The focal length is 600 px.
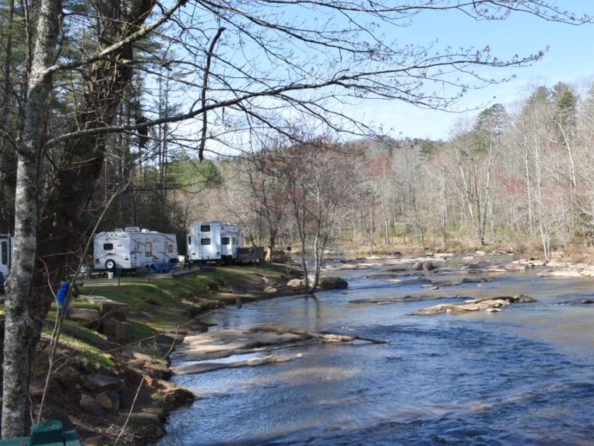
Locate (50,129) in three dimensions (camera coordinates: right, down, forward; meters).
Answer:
(-2.79, -1.07, 7.13)

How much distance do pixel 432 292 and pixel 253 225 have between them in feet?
97.7

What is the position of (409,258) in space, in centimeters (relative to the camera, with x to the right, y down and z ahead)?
(1073, 339, 5680)

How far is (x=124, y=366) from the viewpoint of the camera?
12.9 metres

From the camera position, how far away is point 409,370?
13.9 m

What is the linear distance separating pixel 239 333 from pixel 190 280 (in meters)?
12.6

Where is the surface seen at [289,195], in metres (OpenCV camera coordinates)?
(-0.33, -1.42, 30.97)

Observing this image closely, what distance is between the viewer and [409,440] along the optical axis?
368 inches

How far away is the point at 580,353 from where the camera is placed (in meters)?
14.8

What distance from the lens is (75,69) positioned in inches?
209

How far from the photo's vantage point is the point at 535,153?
194 feet

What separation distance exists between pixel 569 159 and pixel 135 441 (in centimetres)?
5535

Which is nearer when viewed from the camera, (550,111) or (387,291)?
(387,291)

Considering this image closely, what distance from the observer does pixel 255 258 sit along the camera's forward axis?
4398 cm

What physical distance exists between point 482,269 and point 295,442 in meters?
34.2

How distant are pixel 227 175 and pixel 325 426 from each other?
489cm

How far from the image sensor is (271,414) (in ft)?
36.3

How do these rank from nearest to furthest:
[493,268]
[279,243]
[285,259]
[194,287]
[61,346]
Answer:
[61,346] < [194,287] < [493,268] < [285,259] < [279,243]

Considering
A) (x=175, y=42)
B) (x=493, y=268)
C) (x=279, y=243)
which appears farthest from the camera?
(x=279, y=243)

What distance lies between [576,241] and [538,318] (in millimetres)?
32881

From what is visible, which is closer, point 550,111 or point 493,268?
point 493,268

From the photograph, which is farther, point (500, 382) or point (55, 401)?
point (500, 382)

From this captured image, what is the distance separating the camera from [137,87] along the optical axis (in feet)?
19.3
